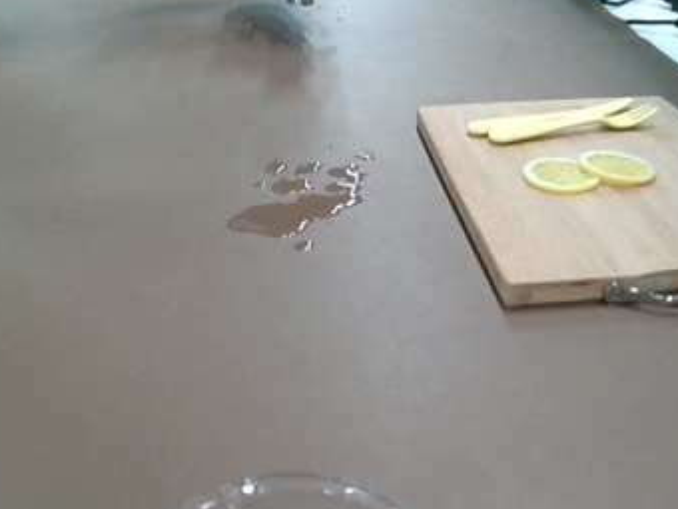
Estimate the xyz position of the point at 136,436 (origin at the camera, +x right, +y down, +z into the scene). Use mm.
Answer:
(-99, 89, 374)

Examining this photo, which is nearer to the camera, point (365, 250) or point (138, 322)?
point (138, 322)

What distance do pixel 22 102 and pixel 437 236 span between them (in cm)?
52.6

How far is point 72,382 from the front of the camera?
0.41m

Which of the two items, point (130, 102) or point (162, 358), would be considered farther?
point (130, 102)

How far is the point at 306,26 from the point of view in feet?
3.62

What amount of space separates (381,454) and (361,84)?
1.897 feet

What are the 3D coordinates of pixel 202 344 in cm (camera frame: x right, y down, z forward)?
(-7.8, 5.2, 44.0)

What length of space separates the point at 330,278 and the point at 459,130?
241 millimetres

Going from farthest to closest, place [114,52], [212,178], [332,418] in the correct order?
1. [114,52]
2. [212,178]
3. [332,418]

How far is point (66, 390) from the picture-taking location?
40.7cm

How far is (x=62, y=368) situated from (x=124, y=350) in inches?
1.36

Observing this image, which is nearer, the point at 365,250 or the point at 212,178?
the point at 365,250

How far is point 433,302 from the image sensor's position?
47.1 cm

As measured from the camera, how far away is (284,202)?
0.60m

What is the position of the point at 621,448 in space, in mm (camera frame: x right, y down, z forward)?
(133, 91, 353)

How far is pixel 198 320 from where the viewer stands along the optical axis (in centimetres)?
46.4

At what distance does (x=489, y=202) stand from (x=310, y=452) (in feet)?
0.86

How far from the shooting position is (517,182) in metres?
0.58

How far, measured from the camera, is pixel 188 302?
0.48 metres

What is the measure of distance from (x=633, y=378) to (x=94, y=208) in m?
0.41

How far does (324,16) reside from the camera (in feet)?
3.80

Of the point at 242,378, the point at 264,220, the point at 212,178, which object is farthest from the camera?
the point at 212,178
